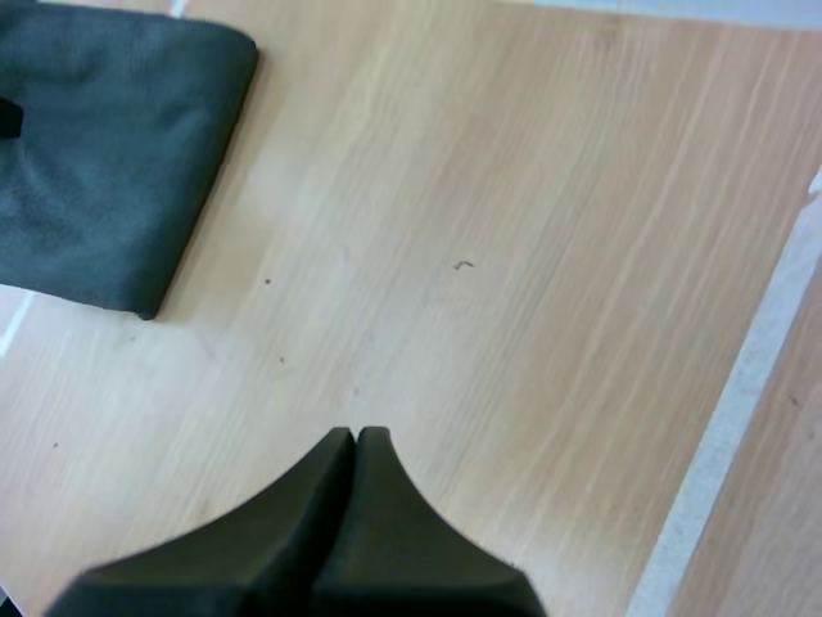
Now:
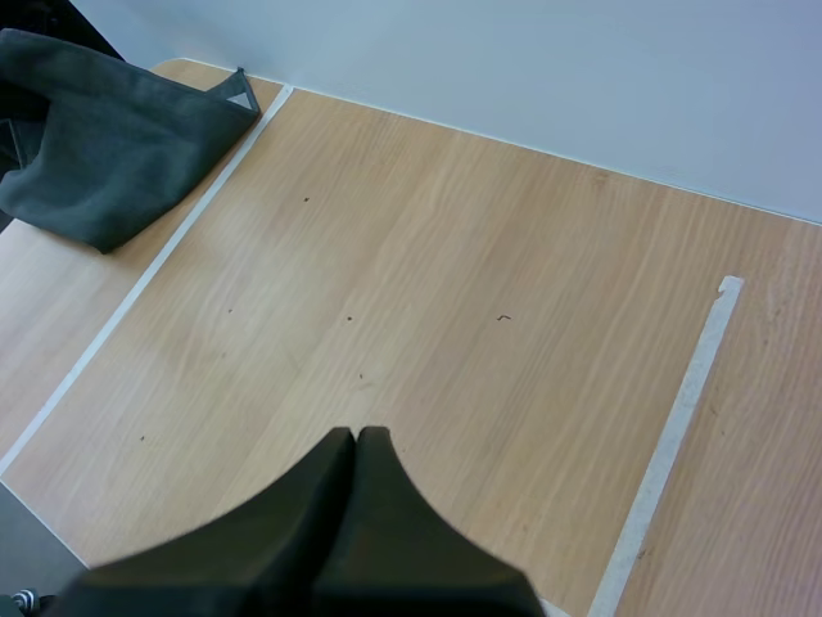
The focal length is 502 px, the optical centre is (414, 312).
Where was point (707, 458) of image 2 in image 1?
[779, 479]
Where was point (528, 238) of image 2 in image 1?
[499, 139]
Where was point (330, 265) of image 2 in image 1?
[246, 208]
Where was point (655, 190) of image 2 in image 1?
[701, 33]
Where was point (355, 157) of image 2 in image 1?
[273, 54]
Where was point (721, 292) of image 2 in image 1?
[813, 194]
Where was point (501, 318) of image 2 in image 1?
[461, 265]
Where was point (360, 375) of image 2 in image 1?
[282, 358]
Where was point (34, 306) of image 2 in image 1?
out of view
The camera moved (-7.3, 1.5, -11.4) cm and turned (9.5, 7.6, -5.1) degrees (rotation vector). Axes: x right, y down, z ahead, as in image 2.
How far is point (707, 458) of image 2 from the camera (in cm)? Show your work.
Same point in image 1: (779, 479)
Lens distortion: small
With the camera's turn undone = (779, 479) rotated by (-9.5, -7.6, 5.1) degrees = (689, 589)
Disparity in y = 589 - 458 = 131 px
Pixels from centre = 589 - 312 = 277 px
Depth = (focal length × move down - pixels from centre × move ahead) / disparity = (502 × 1.5 - 277 × (-11.4)) / 131 = (753 - (-3157.8)) / 131 = 3910.8 / 131 = 29.9 cm
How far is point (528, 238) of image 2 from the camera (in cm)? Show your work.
Same point in image 1: (499, 139)
Lens distortion: small
With the camera's turn undone = (499, 139) rotated by (-9.5, -7.6, 5.1) degrees = (440, 234)
Disparity in x = 440 - 528 = -88 px
Pixels from centre = 440 - 414 = 26 px
Depth = (focal length × move right - pixels from centre × move ahead) / disparity = (502 × (-7.3) - 26 × (-11.4)) / (-88) = (-3664.6 - (-296.4)) / (-88) = -3368.2 / (-88) = 38.3 cm
